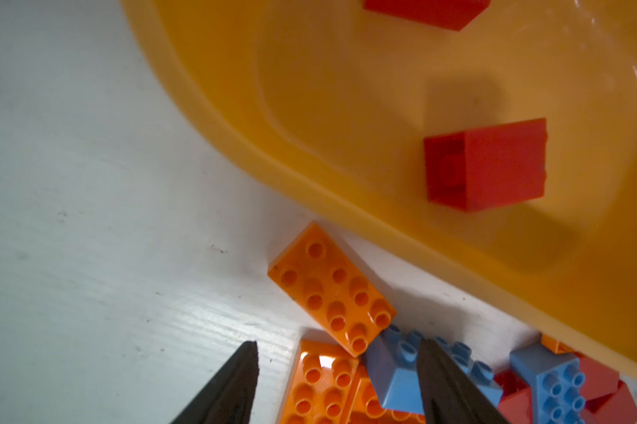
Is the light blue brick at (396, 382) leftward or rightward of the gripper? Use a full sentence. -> The lateral correction needed for the light blue brick at (396, 382) is to the right.
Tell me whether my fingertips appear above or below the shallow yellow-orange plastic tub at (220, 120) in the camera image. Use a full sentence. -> In the camera image, the fingertips are below the shallow yellow-orange plastic tub at (220, 120).
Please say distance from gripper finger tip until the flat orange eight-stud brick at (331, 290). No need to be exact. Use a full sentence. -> The flat orange eight-stud brick at (331, 290) is located 3 centimetres from the end effector's fingertips.
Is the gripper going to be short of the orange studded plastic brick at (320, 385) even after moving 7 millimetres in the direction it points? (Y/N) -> Y
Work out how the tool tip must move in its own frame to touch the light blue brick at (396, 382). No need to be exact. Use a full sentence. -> The fingertips will meet the light blue brick at (396, 382) after a gripper-frame move of 3 centimetres to the right, 3 centimetres down and 1 centimetre forward.
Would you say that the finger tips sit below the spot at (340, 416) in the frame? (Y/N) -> N.
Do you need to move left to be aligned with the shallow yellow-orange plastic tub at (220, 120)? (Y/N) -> Y
